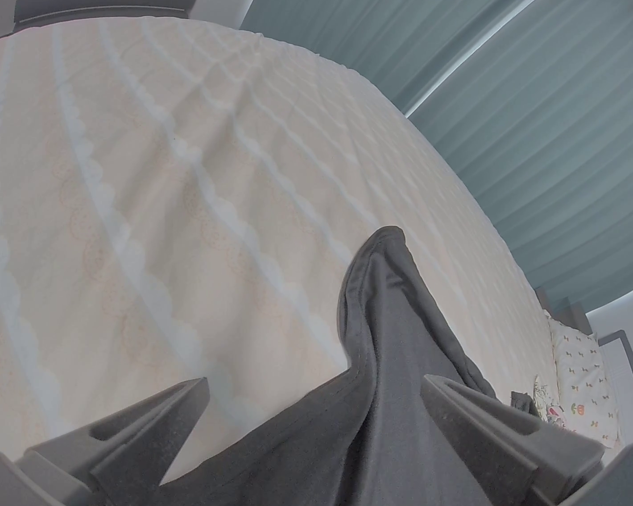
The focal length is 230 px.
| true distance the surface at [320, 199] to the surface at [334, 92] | 16.7 in |
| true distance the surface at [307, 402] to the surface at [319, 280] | 3.6 in |
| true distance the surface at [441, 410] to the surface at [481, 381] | 10.0 in |
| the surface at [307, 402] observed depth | 4.8 in |
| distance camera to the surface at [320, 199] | 9.3 in |
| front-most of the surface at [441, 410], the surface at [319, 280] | the surface at [441, 410] |
